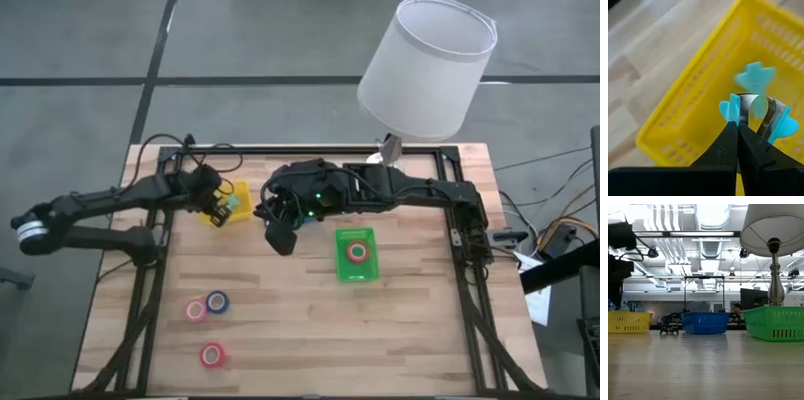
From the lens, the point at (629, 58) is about ten inches away.
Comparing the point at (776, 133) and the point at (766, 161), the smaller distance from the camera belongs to the point at (766, 161).
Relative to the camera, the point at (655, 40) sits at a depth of ten inches.
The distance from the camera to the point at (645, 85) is ten inches.
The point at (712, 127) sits eight inches from the camera.
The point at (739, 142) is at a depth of three inches.
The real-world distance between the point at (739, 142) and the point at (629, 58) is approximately nine inches.
